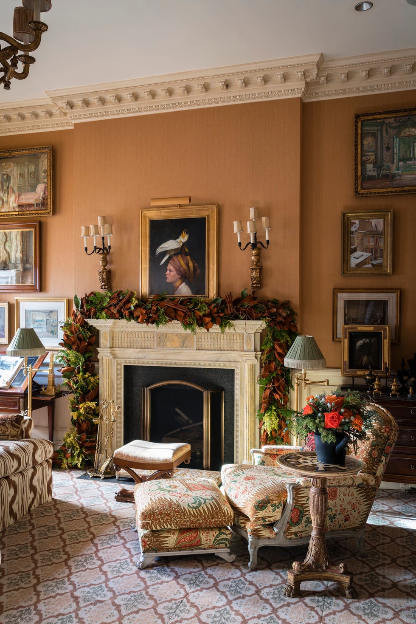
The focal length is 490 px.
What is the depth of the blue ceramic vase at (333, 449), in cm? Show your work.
Opposite edges: (314, 439), (349, 439)
True size ≈ 21.8 cm
Size in the image = 349 − 314 = 35 px
Depth = focal length × true size ÷ size in the image = 490 × 21.8 ÷ 35 = 305.2 cm
